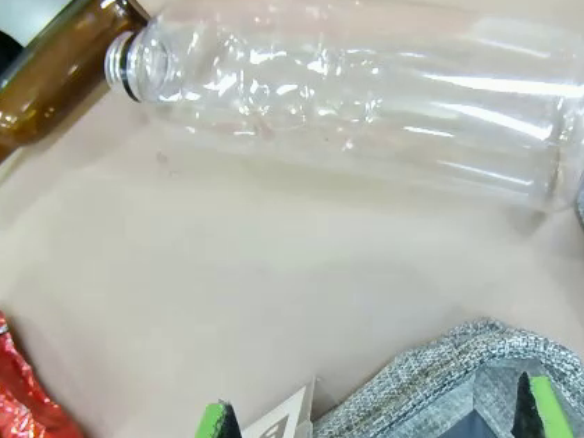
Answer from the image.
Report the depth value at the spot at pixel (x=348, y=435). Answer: 16.1 cm
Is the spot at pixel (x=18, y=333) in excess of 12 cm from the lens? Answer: Yes
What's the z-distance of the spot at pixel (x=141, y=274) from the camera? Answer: 28.0 cm
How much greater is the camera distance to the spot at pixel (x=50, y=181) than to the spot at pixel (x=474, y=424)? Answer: 9.9 cm
